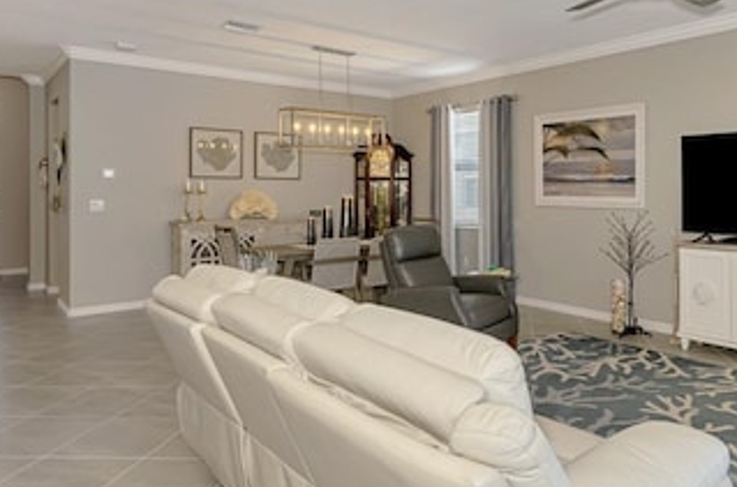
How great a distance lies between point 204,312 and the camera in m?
2.45

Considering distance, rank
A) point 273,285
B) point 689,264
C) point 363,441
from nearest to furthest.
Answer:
1. point 363,441
2. point 273,285
3. point 689,264

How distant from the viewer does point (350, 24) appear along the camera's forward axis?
204 inches

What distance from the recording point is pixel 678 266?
458 cm

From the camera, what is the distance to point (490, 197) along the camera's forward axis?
22.4ft

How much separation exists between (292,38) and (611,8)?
2863 millimetres

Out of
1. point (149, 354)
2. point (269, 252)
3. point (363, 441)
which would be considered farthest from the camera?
point (269, 252)

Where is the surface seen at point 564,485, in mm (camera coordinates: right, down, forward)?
(387, 470, 1199)

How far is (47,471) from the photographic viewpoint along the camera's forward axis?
10.9 feet

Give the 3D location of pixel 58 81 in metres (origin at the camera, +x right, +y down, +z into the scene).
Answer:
(-3.22, -1.78, 7.50)

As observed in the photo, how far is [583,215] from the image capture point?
5.88 m

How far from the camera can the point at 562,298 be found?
617cm

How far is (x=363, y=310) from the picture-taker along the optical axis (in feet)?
6.10

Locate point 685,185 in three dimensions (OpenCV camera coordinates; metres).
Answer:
(2.61, -0.47, 4.73)

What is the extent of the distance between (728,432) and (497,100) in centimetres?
444

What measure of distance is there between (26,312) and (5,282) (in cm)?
255

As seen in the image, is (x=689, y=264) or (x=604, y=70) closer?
(x=689, y=264)

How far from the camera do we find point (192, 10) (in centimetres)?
507

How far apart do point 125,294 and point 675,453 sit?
21.5 feet

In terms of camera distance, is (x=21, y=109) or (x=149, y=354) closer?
(x=149, y=354)

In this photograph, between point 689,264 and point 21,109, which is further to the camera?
point 21,109

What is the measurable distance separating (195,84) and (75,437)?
182 inches

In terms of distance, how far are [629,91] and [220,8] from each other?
348 cm
